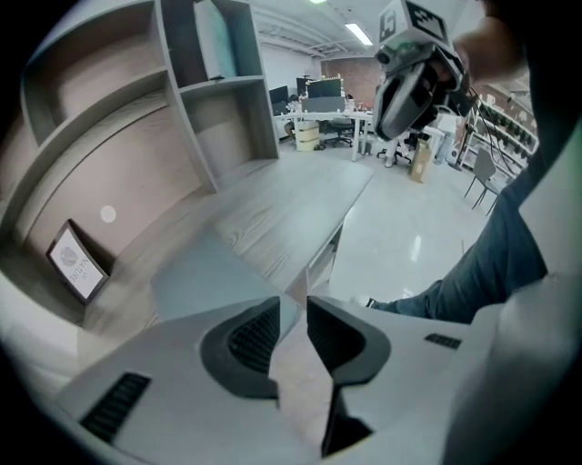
Estimate depth: the point at column 170, row 278. No need to be exact.
Approximately 18 cm.
Tell me how far it is between the point at column 217, row 244 and the point at column 186, row 178. No need to be exact.
Approximately 33 cm.
Determine whether the point at column 366, row 196 is positioned at a distance of less than 200 cm from the camera.
Yes.
What is the depth value of the point at column 186, row 178? No need to be exact.
Approximately 36 cm.
Range to the point at column 358, row 261? No need to be exact.
Approximately 92 cm.
how far apart the point at column 366, row 196 and the point at column 170, row 278
No need to be exact.
Approximately 168 cm.
